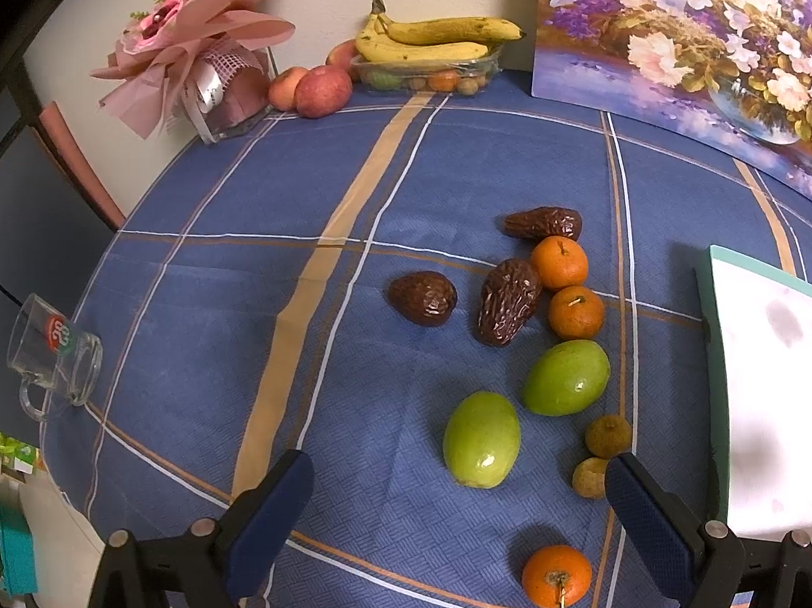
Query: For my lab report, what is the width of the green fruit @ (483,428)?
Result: 1.5 inches
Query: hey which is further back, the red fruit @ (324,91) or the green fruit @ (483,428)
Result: the red fruit
